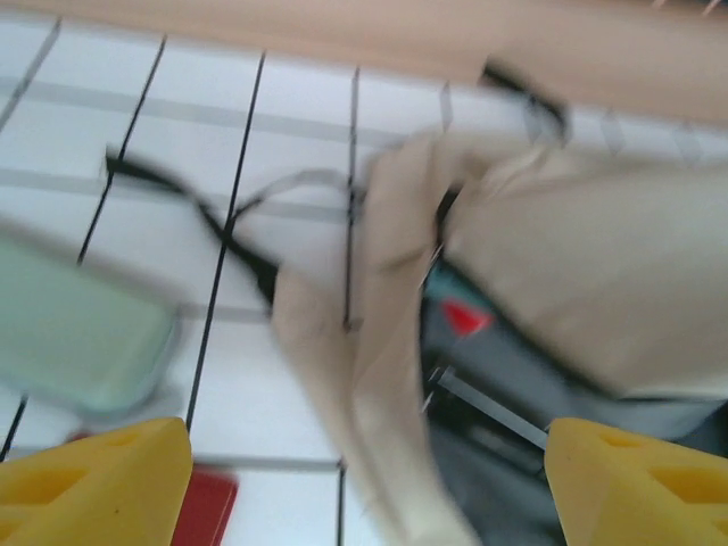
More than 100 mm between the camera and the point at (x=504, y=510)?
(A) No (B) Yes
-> B
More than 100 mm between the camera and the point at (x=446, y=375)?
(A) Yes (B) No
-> A
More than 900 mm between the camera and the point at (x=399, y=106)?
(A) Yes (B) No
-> B
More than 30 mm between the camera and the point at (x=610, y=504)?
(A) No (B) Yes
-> B
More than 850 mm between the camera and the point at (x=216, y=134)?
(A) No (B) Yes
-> A
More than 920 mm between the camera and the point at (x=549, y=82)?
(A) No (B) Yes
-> A
